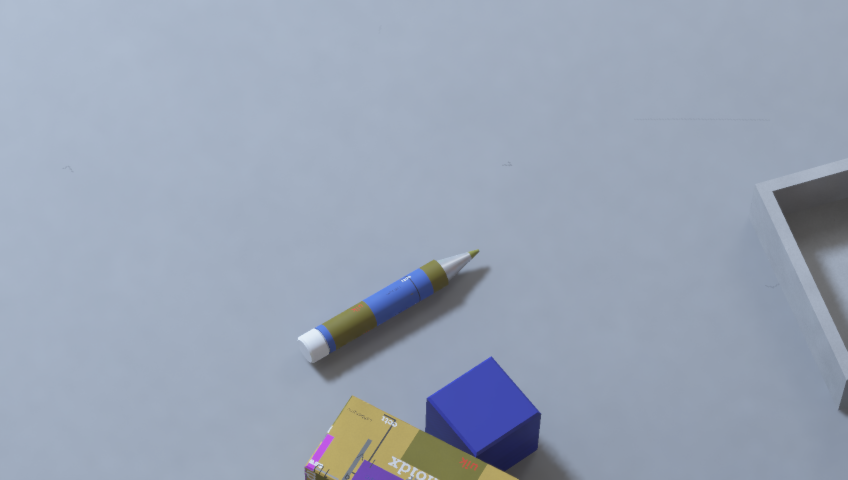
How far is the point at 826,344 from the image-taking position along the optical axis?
4.956 feet

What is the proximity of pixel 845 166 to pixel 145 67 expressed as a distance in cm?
37.2

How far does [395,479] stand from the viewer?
1.45 meters

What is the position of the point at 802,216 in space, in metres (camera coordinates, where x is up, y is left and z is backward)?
(0.012, -0.195, -1.577)

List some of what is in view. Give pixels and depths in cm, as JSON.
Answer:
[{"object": "marker", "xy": [381, 306], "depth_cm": 153.2}]

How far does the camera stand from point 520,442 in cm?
148.4

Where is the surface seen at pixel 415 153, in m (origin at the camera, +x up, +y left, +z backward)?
(0.045, 0.004, -1.597)

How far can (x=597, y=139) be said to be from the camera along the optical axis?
5.262 feet

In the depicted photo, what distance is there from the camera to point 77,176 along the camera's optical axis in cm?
158.6

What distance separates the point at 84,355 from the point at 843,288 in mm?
385

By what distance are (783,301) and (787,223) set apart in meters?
0.04

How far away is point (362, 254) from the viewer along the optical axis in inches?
61.58

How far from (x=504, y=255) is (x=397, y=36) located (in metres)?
0.15

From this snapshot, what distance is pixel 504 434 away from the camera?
1.47 meters

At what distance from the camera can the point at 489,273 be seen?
156.0 centimetres

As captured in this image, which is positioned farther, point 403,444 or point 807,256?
point 807,256

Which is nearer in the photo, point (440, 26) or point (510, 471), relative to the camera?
point (510, 471)
